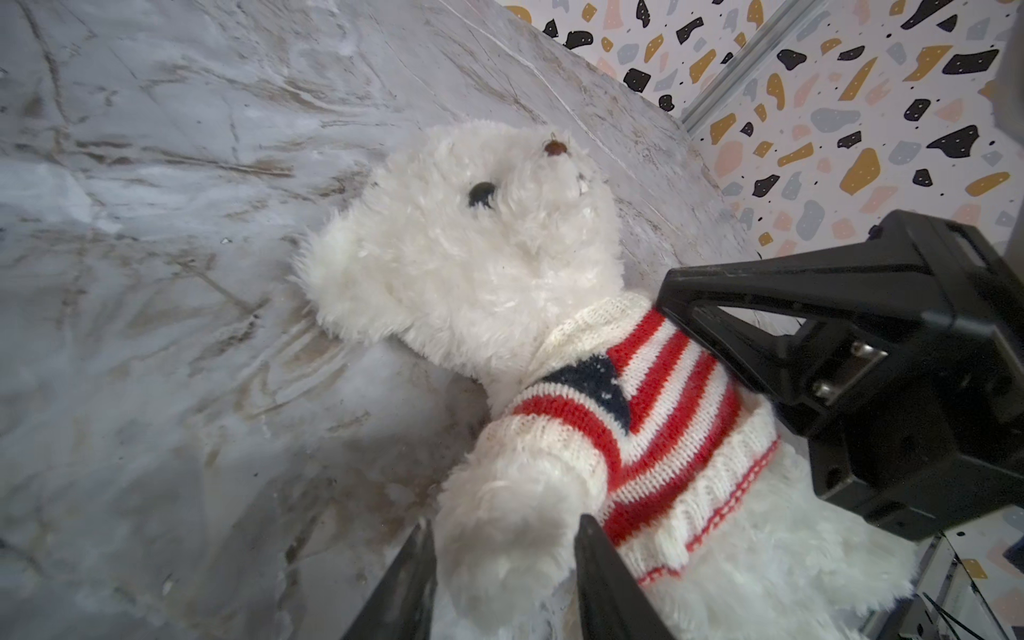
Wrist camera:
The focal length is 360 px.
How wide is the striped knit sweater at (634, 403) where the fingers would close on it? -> Probably around 0.090 m.
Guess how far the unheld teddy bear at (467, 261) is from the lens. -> Approximately 0.144 m.
